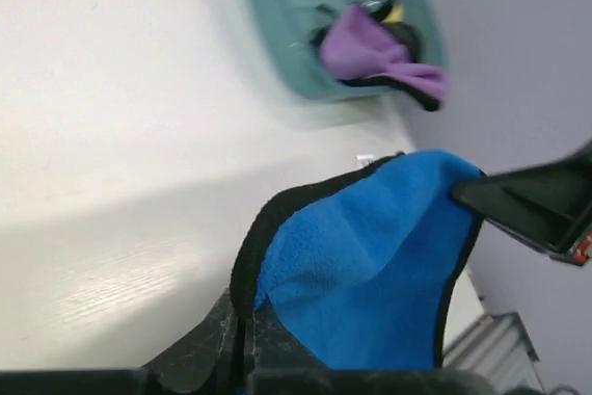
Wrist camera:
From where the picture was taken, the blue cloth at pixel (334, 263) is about 7 inches away.
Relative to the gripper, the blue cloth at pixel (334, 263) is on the right.
